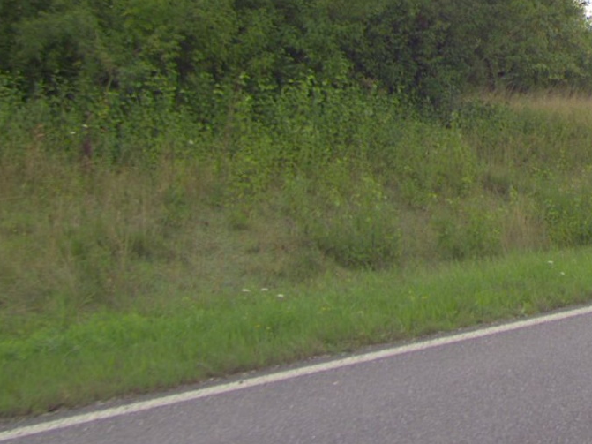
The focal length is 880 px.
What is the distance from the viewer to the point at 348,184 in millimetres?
12333

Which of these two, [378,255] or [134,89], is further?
[134,89]

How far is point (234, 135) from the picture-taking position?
12733 mm

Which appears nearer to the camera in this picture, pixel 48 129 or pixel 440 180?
pixel 48 129

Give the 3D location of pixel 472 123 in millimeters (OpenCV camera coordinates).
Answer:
(3254, -1729, 15848)

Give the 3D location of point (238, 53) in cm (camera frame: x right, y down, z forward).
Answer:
(-89, -257, 1405)

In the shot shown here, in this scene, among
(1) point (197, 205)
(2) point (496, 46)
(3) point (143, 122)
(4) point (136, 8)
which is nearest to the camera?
(1) point (197, 205)

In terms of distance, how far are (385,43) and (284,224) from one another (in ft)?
19.9

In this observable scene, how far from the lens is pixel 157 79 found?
43.1 feet

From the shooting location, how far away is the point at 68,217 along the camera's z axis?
949 cm

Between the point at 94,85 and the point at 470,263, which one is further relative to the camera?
the point at 94,85

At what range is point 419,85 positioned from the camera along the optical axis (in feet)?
53.4

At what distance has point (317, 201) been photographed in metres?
11.5

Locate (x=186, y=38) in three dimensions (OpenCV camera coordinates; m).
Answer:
(-1.73, -2.84, 14.31)

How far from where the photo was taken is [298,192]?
10.4 metres

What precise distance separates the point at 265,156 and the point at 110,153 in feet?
6.59

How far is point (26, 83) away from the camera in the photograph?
1224 centimetres

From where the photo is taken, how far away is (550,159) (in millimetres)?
15337

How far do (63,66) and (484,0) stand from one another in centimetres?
837

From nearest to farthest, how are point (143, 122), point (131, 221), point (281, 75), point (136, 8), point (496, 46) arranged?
point (131, 221) → point (143, 122) → point (136, 8) → point (281, 75) → point (496, 46)

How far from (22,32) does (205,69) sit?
11.0 ft

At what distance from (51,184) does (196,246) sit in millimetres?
1847

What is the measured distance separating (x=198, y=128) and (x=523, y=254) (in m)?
4.68
